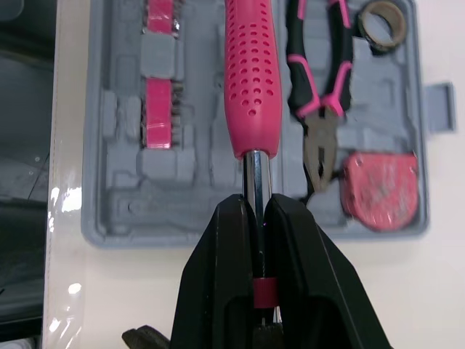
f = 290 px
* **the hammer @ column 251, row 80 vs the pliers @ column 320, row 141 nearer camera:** The hammer.
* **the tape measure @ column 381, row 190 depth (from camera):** 199 millimeters.
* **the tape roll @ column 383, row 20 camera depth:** 225 millimeters.
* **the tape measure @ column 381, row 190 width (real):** 56 millimeters.
